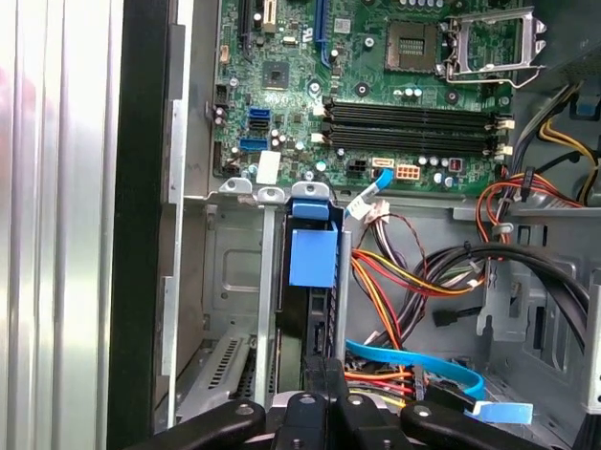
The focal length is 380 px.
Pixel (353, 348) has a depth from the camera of 227 millimeters.
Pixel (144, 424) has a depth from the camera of 160 millimeters.
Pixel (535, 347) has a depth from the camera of 325 millimeters.
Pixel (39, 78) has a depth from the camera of 326 millimeters.
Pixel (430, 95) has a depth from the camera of 313 millimeters.
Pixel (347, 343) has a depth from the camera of 229 millimeters.
